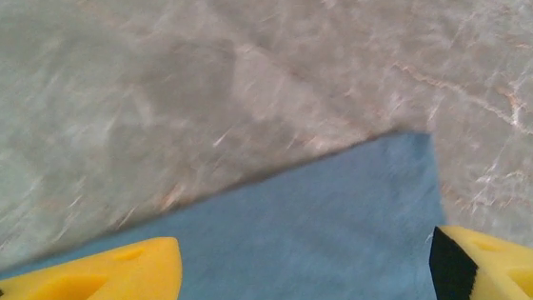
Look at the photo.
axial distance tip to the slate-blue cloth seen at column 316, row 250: 4 centimetres
